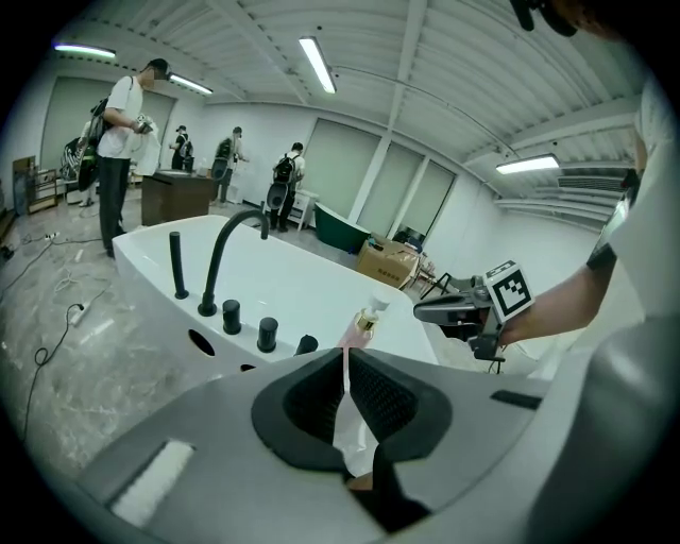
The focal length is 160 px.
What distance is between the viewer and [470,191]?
2.883 metres

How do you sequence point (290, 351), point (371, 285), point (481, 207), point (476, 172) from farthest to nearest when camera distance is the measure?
point (481, 207), point (476, 172), point (371, 285), point (290, 351)

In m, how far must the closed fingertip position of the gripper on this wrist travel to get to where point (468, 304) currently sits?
0.225

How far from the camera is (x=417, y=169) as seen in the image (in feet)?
10.234

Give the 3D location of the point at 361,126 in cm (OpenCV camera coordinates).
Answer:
(44.0, -317.9, 286.2)

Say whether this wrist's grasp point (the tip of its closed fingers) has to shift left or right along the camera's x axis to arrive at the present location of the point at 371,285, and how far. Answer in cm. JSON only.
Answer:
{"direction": "right", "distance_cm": 16.2}

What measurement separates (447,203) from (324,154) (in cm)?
300.4

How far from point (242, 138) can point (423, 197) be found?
186.02 inches

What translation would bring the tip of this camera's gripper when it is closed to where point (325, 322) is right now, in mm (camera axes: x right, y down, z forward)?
(-63, 125, 415)

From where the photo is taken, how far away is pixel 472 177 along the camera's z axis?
2.765m

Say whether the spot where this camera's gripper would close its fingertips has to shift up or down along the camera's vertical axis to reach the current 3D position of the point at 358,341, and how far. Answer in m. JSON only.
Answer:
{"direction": "down", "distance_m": 0.084}

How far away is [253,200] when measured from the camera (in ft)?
11.835

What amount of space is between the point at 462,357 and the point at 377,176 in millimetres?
3710

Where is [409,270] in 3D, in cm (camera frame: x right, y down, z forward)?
(98.1, 1.1, 222.8)

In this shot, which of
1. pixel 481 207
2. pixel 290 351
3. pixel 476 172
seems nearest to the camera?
pixel 290 351

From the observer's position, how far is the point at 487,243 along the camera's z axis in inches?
125.03

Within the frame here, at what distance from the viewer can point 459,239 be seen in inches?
129.06

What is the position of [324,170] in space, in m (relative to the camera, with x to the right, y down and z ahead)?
(-0.401, -2.291, 3.352)

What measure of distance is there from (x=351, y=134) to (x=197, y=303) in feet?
13.610

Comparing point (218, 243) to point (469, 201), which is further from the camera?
point (469, 201)

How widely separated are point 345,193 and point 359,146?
1.153 metres

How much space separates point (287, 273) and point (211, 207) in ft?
11.183

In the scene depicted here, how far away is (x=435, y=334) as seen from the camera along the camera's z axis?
183.7 cm

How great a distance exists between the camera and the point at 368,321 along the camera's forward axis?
11.07 inches

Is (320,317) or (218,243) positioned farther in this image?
(320,317)

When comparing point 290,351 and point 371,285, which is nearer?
point 290,351

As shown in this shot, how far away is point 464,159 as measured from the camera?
8.385 ft
